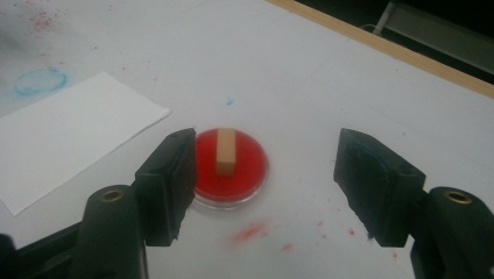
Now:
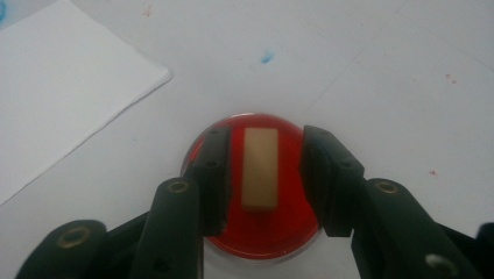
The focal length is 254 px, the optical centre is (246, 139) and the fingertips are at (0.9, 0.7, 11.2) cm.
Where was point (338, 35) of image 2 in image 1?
[274, 89]
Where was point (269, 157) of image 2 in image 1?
[230, 142]
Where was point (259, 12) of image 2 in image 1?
[225, 77]
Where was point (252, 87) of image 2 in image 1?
[220, 117]
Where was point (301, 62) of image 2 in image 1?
[251, 104]
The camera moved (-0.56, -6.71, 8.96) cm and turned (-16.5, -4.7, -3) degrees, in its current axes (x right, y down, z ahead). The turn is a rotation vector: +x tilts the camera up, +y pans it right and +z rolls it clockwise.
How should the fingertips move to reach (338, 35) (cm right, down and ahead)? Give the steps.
Match in image 1: (274, 89)
Lens distortion: small
Corrected for the turn = (274, 89) rotated by (16.5, 4.7, 3) degrees = (305, 7)
Disparity in x = 305 - 338 = -33 px
Pixels from centre = 305 - 246 = 59 px
Depth = (focal length · move right - pixels from centre · move ahead) / disparity = (254 · (-0.56) - 59 · 8.96) / (-33) = (-142.24 - 528.64) / (-33) = -670.88 / (-33) = 20.3 cm
Right of the camera = (x - centre x) · depth / focal length = (338 - 246) · 20.3 / 254 = 7.4 cm
Down from the camera = (y - centre y) · depth / focal length = (35 - 139) · 20.3 / 254 = -8.3 cm
Offset = (right, down, depth) - fingertips = (7.4, -8.3, 20.3) - (0.9, 0.7, 11.2) = (6.5, -9.0, 9.1) cm
Between the fingers? no
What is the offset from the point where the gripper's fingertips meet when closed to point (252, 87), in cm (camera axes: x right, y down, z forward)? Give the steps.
Match in image 1: (220, 117)
Lens distortion: small
Corrected for the turn = (220, 117) rotated by (16.5, 4.7, 3) degrees = (243, 39)
Disparity in y = 39 - 87 = -48 px
Pixels from centre = 39 - 139 = -100 px
Depth = (focal length · move down - pixels from centre · move ahead) / disparity = (254 · (-6.71) - (-100) · 8.96) / (-48) = (-1704.34 - (-896)) / (-48) = -808.34 / (-48) = 16.8 cm
Right of the camera = (x - centre x) · depth / focal length = (252 - 246) · 16.8 / 254 = 0.4 cm
Down from the camera = (y - centre y) · depth / focal length = (87 - 139) · 16.8 / 254 = -3.4 cm
Offset = (right, down, depth) - fingertips = (0.4, -3.4, 16.8) - (0.9, 0.7, 11.2) = (-0.5, -4.1, 5.6) cm
Between the fingers? no
